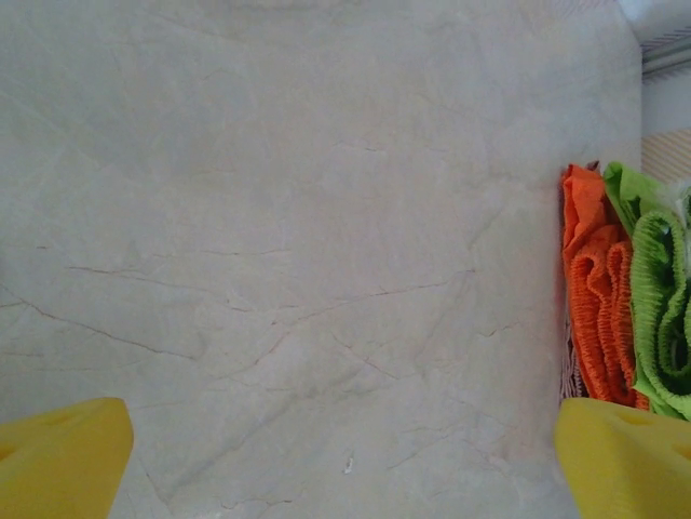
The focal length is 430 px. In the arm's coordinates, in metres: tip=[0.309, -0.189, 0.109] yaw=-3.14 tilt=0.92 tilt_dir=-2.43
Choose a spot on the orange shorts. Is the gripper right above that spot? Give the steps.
Orange shorts: pixel (594, 304)
Spot straight below the gripper: (171, 373)
Error right in the image ≈ 0.375 m
Error up in the image ≈ 0.019 m
Image right, in the arm's axes = (cos(yaw), sin(yaw)) = (cos(-3.14), sin(-3.14)) = (-1.000, -0.002)
Image up, in the arm's axes = (-sin(yaw), cos(yaw)) = (0.002, -1.000)
Move = error right × image right + error up × image up = 0.375 × (-1.000, -0.002) + 0.019 × (0.002, -1.000) = (-0.375, -0.020) m
Target = tip + move = (0.309, -0.189) + (-0.375, -0.020) = (-0.066, -0.209) m
Length of the move = √((-0.375)² + (-0.020)²) = 0.376 m
Lined up (within 0.02 m)? 0.376 ≥ 0.02, so no
